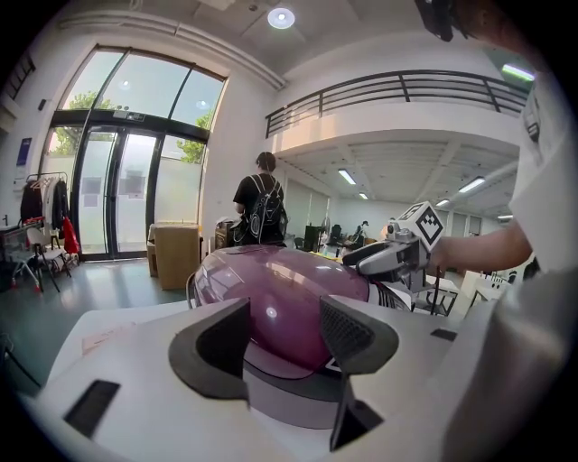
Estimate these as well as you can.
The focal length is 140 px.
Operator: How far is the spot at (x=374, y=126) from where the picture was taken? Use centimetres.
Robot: around 143.8 centimetres
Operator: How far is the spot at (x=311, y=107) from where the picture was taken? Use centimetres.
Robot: around 220.5 centimetres
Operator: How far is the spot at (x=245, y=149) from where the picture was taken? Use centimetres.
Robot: around 294.3 centimetres
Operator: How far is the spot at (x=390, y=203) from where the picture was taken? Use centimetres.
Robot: around 504.7 centimetres
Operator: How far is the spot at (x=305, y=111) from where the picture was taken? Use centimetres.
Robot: around 231.8 centimetres
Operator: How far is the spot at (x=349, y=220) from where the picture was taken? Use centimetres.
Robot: around 613.5 centimetres
